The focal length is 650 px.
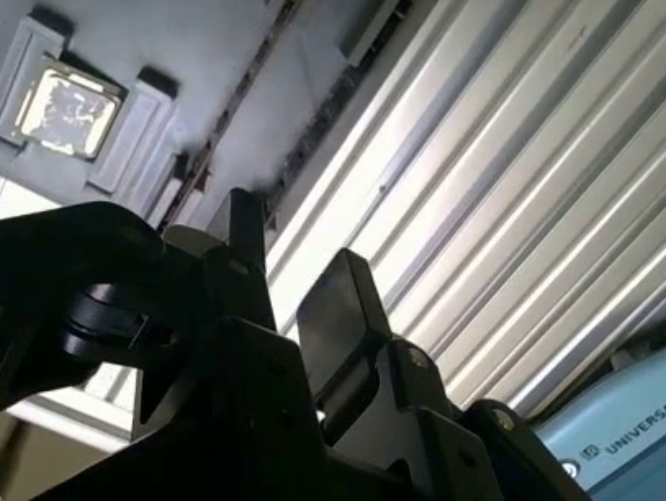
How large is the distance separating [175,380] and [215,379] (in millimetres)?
17

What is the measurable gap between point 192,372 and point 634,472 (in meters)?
0.349

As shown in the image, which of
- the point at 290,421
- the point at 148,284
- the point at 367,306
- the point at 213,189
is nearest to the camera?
the point at 290,421

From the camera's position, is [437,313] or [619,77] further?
[437,313]

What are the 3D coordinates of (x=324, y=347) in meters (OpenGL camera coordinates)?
(-0.002, -0.020, -0.135)

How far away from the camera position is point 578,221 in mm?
325

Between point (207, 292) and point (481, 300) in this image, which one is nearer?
point (207, 292)

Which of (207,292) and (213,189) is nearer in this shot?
(207,292)

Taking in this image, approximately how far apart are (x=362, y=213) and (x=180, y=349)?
214mm

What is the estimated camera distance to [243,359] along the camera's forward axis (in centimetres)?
8.7

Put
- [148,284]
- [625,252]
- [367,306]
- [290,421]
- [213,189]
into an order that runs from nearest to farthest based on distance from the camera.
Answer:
[290,421] < [148,284] < [367,306] < [213,189] < [625,252]

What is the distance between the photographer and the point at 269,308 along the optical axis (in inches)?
4.05

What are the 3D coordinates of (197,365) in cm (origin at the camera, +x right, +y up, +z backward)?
(-2.0, -1.7, -9.3)

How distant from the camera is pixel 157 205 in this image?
0.951ft

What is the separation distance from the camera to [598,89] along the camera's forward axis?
0.965 ft

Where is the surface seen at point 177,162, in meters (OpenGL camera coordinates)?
(-0.068, 0.038, -0.277)

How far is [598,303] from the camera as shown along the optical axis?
0.348 meters

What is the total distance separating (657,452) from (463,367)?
0.371 feet

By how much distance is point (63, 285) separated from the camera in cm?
8.8

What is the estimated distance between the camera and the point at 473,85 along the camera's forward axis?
0.288 metres

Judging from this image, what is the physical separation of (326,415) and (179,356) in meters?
0.035

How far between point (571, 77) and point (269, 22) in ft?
0.435

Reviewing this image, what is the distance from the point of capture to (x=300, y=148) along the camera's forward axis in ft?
0.927
